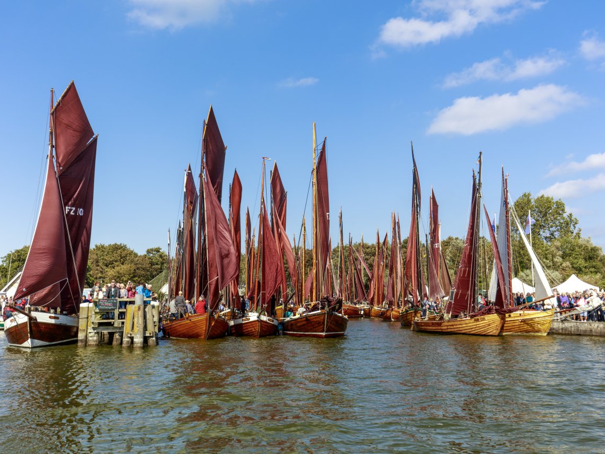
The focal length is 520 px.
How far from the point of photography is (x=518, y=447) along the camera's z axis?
33.9ft

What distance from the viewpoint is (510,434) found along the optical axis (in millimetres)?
11159

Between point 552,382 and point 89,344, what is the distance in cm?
2054

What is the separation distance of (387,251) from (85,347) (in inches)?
1763

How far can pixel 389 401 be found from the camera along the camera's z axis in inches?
558

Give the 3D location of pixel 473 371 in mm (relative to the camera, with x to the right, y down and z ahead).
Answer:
(6094, 5148, 18655)

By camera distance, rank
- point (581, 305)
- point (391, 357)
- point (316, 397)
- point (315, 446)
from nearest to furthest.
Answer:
point (315, 446), point (316, 397), point (391, 357), point (581, 305)

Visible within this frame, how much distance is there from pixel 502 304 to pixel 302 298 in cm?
1246

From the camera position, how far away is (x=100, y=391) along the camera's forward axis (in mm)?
15141

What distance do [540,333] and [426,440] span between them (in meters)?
23.1

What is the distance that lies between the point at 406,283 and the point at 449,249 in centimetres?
3266

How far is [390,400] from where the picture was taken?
561 inches

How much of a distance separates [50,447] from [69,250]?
17.6m

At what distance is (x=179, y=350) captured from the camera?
24.3m

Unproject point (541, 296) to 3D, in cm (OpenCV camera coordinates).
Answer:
(1409, 407, 3077)

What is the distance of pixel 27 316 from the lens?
23.7 m

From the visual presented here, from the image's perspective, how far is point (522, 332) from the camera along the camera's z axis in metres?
31.1

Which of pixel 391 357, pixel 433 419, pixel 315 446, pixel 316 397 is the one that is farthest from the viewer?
pixel 391 357

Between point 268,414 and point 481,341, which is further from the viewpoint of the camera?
point 481,341

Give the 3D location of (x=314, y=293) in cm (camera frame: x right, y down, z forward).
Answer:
(73, 417, 3275)

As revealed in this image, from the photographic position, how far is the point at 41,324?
24.2 m

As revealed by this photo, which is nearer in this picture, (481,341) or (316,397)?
(316,397)
